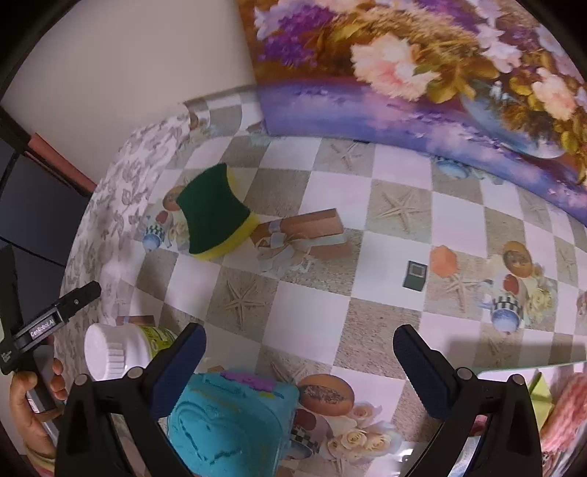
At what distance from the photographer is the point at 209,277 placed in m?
0.225

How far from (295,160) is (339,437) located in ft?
0.962

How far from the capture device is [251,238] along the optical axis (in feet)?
0.745

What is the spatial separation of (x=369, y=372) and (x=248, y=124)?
34.8 cm

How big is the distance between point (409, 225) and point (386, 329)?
0.099 m

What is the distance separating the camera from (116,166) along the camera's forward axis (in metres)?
0.377

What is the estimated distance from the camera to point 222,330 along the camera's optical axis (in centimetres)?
20.5

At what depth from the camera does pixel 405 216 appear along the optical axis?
0.647 ft

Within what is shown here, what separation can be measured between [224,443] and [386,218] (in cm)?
22.1

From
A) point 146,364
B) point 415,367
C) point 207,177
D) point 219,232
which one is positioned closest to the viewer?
point 415,367

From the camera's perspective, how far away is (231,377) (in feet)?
0.424

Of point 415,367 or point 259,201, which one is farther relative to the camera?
point 259,201

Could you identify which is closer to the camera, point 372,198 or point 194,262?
point 372,198

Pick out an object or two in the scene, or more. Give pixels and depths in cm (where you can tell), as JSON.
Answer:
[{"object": "flower painting", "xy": [421, 73]}, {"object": "green-and-yellow sponge", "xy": [212, 212], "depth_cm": 21.4}]

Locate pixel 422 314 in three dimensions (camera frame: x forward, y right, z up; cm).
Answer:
(16.9, 10.8, -4.8)

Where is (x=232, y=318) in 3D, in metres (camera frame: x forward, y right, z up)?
(0.207, -0.063, -0.058)

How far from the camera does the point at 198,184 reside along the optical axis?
0.756ft

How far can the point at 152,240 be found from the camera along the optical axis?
26.3 centimetres
